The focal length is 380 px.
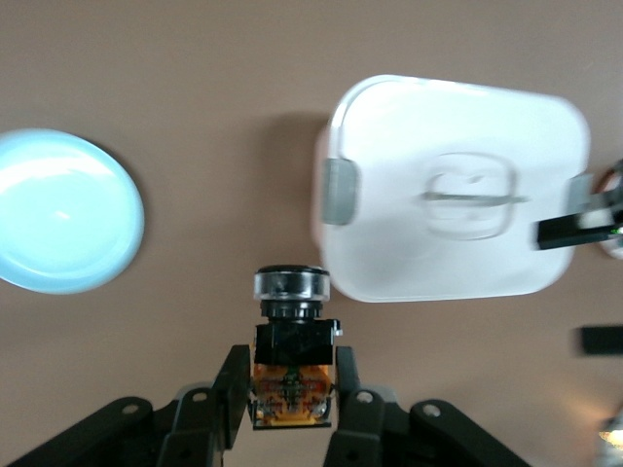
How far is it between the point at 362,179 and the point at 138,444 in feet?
1.029

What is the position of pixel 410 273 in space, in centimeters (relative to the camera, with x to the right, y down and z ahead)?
(10.6, 4.0, 41.7)

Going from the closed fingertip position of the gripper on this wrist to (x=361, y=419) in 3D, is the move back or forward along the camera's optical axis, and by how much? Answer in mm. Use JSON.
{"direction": "back", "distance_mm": 59}

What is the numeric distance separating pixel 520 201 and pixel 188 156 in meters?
0.407

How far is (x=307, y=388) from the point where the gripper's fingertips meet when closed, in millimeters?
25

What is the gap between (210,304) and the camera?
51.5cm

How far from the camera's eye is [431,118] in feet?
1.275

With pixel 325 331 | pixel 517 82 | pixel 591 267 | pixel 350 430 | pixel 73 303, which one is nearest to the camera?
pixel 350 430

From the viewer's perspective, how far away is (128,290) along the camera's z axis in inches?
19.03

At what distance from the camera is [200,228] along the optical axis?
0.495 m

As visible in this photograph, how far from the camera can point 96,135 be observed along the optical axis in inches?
17.50

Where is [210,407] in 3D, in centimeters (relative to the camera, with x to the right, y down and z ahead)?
(-3.1, 5.1, 11.2)

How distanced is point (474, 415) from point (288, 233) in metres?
0.485

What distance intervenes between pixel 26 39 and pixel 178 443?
505mm

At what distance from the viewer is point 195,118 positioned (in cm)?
47.1

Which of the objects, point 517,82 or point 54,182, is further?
point 517,82

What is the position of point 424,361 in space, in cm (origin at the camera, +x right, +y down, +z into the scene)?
(18.4, 20.6, 62.7)

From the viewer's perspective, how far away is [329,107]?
0.514 m

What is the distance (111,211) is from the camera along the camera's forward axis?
455 mm

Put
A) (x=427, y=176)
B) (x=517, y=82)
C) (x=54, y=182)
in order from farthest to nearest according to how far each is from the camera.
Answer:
(x=517, y=82)
(x=54, y=182)
(x=427, y=176)

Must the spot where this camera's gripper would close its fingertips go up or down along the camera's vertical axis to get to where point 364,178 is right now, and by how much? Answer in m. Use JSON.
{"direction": "up", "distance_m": 0.122}

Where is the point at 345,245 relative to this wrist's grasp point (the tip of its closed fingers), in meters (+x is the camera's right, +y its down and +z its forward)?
(0.041, -0.054, 0.222)

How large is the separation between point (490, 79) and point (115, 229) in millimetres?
575

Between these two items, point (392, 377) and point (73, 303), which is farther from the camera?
point (392, 377)

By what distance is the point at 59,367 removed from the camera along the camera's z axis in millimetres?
476

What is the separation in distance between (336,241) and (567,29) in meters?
0.550
